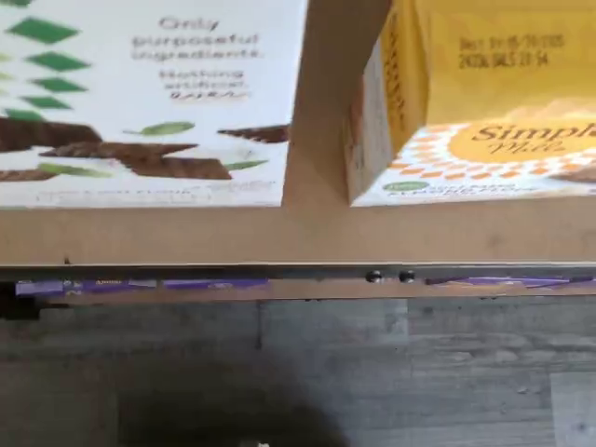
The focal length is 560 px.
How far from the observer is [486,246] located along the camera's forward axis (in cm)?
29.4

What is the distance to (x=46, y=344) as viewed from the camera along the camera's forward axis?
38.23 inches

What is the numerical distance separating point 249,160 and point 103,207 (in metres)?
0.115

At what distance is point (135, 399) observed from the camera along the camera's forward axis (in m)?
0.967

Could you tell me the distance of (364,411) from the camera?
98.4 centimetres

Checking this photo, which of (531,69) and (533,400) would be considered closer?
(531,69)

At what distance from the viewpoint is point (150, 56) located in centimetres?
11.5

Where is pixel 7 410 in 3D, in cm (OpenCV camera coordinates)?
(-50.3, 29.8, 95.2)

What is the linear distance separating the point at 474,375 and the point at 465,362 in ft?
0.090

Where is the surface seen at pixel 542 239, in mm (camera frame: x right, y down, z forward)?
(124, 3, 296)

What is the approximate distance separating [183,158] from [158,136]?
2.5 cm

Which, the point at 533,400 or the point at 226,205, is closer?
the point at 226,205

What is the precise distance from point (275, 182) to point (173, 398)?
0.825m

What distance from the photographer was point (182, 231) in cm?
28.5

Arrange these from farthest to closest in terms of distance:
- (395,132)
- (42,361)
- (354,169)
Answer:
(42,361)
(354,169)
(395,132)

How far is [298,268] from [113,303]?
73.0 centimetres

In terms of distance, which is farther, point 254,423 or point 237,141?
point 254,423

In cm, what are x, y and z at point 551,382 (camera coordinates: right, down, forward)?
(44.0, 26.6, 101.2)

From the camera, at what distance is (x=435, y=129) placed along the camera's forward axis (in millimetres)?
165

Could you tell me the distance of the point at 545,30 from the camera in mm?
163

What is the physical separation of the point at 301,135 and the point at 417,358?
78.5cm

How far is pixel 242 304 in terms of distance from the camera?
998 millimetres

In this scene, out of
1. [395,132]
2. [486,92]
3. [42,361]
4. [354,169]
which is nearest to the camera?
[486,92]
